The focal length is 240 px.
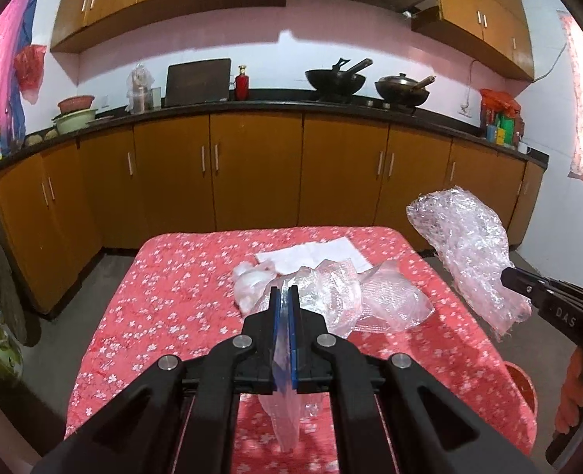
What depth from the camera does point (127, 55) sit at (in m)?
1.017

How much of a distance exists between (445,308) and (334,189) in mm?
808

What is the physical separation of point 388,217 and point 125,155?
1321 mm

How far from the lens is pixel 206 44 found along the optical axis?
3.571ft

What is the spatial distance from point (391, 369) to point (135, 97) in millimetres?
1608

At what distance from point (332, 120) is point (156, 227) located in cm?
96.5

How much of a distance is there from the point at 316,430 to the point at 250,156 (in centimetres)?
95.1

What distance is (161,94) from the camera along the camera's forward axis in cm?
117.6

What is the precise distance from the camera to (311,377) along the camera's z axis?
66 mm

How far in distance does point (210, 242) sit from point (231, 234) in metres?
0.049

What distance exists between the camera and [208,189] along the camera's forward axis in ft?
3.283

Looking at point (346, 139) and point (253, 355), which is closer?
point (253, 355)

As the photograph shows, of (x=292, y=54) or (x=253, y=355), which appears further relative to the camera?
(x=292, y=54)

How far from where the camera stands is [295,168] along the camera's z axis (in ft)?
3.237

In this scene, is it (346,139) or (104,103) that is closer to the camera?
(346,139)

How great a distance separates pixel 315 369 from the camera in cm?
6.9

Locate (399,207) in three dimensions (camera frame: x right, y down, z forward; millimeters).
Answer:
(537, -145, 1109)

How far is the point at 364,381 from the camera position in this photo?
59mm

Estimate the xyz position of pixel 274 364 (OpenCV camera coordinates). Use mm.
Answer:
(-6, 44, 74)

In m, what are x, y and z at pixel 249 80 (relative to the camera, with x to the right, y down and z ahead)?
(-0.254, -0.965, 1.239)

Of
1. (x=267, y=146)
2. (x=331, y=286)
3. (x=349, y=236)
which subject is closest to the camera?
(x=331, y=286)

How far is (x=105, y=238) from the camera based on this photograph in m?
1.078

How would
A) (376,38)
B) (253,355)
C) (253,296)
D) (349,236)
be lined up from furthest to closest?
(376,38) → (349,236) → (253,296) → (253,355)
